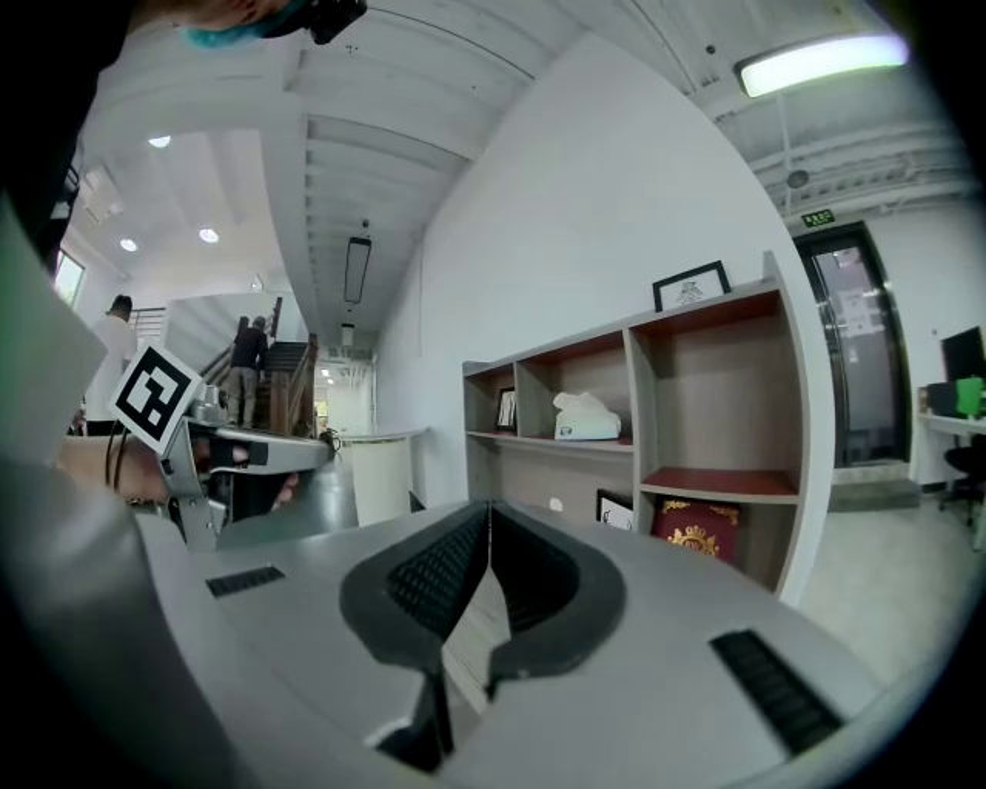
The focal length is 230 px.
the tissues how wide
12.9 cm.

